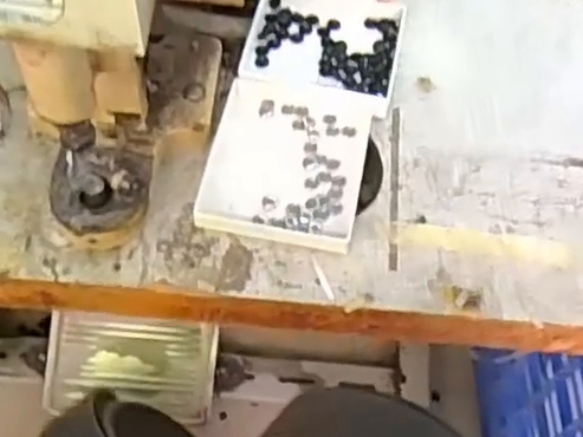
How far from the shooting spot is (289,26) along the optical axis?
70.0 cm

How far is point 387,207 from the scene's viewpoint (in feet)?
2.01

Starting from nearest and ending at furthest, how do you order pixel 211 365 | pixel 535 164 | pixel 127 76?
pixel 127 76 → pixel 535 164 → pixel 211 365

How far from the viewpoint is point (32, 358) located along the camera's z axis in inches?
50.29

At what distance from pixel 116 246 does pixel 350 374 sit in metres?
0.78

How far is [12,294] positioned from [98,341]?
0.66 metres

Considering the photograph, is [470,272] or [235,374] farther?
[235,374]

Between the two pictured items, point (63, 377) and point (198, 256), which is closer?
point (198, 256)

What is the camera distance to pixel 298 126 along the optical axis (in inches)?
25.32

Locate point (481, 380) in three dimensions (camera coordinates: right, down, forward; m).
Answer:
(0.315, 0.268, 1.255)

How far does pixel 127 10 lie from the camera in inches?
14.31

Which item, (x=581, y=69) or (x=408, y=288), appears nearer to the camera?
(x=408, y=288)

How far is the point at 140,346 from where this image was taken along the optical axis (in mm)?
1234

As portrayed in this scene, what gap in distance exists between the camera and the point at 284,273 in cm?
58.2

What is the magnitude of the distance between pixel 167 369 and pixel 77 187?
71.9 cm

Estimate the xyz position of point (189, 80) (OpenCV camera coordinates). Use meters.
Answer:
(-0.086, -0.116, 0.641)

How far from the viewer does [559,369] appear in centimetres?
91.2

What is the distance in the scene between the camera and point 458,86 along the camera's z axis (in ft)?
2.23

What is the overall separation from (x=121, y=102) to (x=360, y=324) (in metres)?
0.25

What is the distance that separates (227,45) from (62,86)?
0.26 meters

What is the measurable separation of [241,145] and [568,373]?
0.51 meters

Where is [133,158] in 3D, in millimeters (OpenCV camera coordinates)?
(-122, -46, 593)

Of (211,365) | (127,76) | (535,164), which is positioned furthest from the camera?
(211,365)
